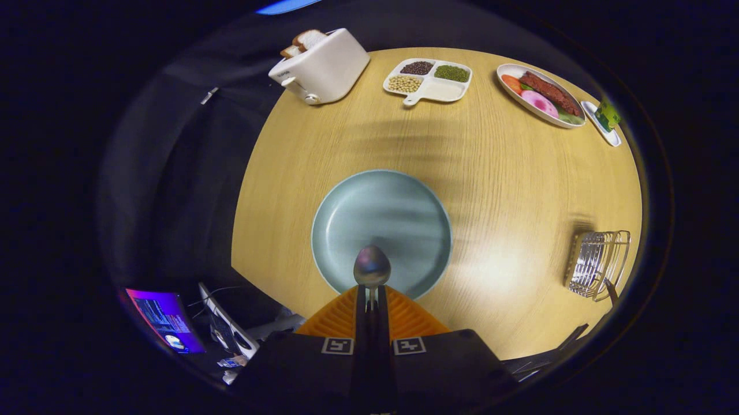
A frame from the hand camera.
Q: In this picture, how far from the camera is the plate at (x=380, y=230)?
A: 27.3 centimeters.
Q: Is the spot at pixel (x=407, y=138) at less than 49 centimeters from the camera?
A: Yes.
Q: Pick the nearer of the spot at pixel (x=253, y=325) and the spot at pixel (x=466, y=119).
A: Should be the spot at pixel (x=466, y=119).
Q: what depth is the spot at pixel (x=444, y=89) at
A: The spot at pixel (x=444, y=89) sits about 25.5 centimeters away.
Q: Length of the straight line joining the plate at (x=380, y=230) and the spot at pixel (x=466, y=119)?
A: They're about 25.4 centimeters apart.
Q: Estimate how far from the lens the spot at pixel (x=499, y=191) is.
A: Maybe 21.9 centimeters.
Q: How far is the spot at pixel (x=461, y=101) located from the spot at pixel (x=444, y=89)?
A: I get 4.2 centimeters.
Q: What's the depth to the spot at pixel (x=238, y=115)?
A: 59.0 centimeters from the camera.
